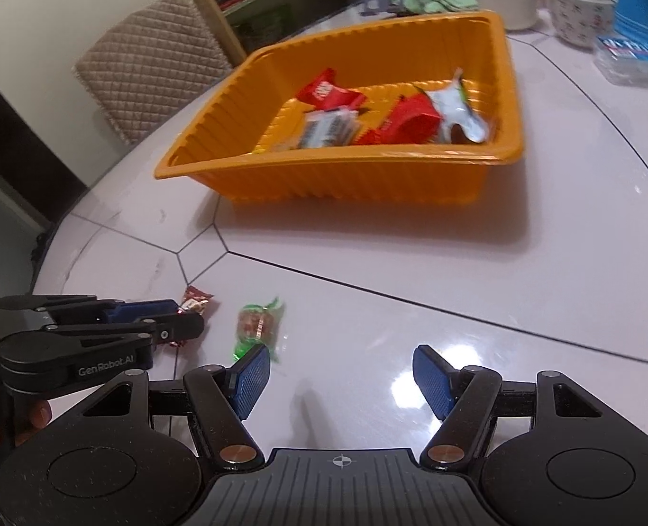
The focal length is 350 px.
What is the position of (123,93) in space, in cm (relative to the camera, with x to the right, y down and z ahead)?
(-63.7, -52.9, 89.0)

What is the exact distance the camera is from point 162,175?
0.259 metres

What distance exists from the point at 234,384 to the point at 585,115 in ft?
1.052

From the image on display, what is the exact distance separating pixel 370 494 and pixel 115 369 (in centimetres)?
15.4

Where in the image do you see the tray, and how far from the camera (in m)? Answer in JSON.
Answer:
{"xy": [343, 176], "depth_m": 0.223}

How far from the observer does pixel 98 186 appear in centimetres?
50.5

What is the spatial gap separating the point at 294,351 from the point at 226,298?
0.244 feet

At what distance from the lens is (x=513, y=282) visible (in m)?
0.182

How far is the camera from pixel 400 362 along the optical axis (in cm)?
18.5

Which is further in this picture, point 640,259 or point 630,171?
point 630,171

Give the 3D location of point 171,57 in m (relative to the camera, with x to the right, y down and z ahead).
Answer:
(-0.482, -0.638, 0.897)

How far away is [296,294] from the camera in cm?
23.5

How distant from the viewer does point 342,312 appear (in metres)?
0.215

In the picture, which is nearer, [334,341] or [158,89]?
[334,341]

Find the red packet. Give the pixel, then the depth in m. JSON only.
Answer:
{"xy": [197, 302], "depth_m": 0.255}

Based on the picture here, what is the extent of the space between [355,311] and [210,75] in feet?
3.520

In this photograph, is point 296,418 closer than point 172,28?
Yes

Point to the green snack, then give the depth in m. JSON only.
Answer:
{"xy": [257, 324], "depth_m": 0.212}

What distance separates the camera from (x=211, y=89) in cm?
52.2

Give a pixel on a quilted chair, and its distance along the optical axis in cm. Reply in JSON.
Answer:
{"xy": [153, 76], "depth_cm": 90.8}

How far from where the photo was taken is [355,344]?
200mm
